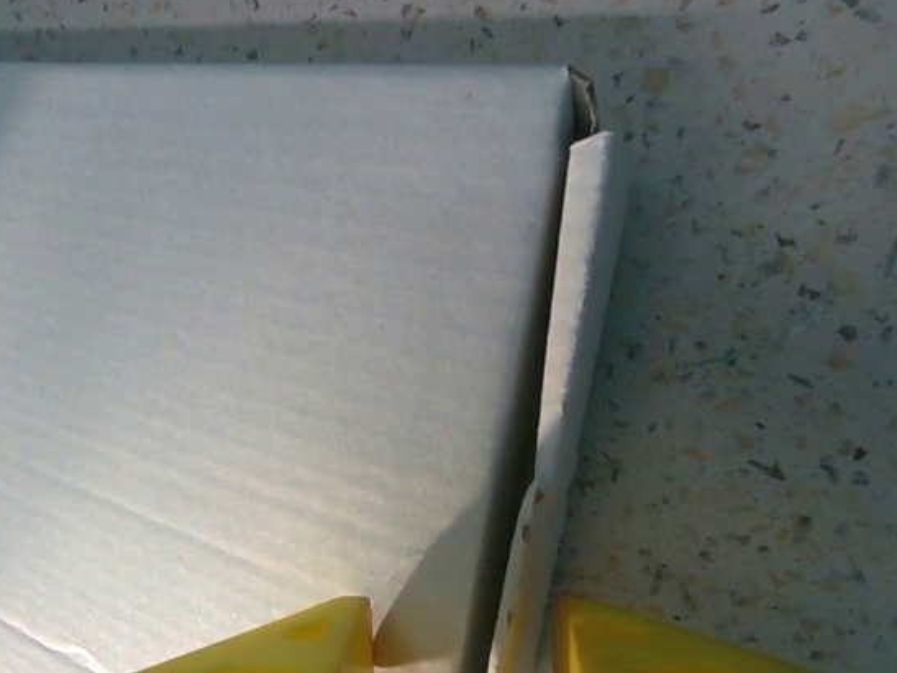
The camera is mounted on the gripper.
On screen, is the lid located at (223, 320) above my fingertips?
Yes.
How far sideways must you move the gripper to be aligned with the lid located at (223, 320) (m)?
Should be 0.043 m to the left.
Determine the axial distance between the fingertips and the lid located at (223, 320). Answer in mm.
It's 41 mm.
